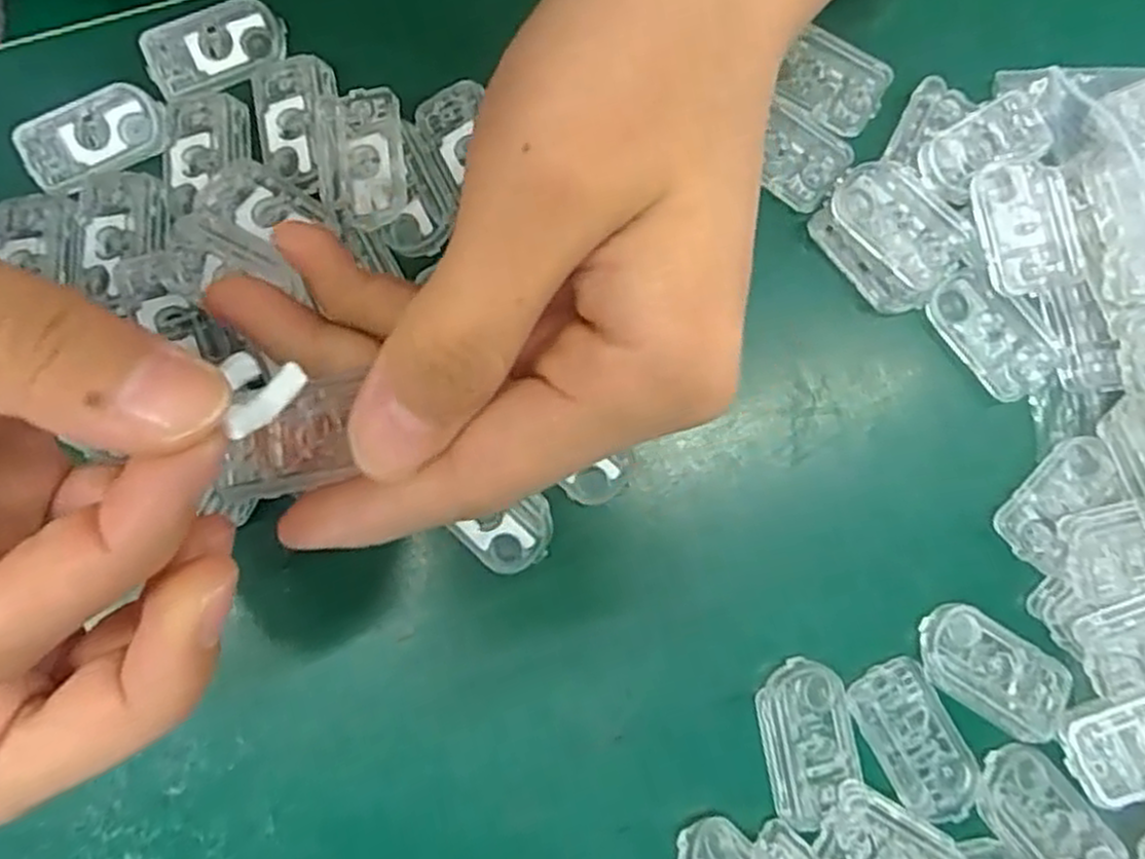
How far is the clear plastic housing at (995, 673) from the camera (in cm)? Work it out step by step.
Endpoints: (919, 624), (1062, 715)
True size ≈ 4.2 cm
Size in pixels = sqrt((1062 - 919)^2 + (715 - 624)^2) = 169 px
Focal length ≈ 780 px
Depth = focal length * true size / size in pixels = 780 * 4.2 / 169 = 19.4 cm
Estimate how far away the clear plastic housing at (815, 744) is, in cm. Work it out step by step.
Endpoints: (787, 659), (820, 827)
True size ≈ 4.2 cm
Size in pixels = sqrt((820 - 787)^2 + (827 - 659)^2) = 171 px
Depth = focal length * true size / size in pixels = 780 * 4.2 / 171 = 19.2 cm
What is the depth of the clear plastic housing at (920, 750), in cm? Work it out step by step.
Endpoints: (873, 666), (961, 821)
True size ≈ 4.3 cm
Size in pixels = sqrt((961 - 873)^2 + (821 - 666)^2) = 178 px
Depth = focal length * true size / size in pixels = 780 * 4.3 / 178 = 18.8 cm
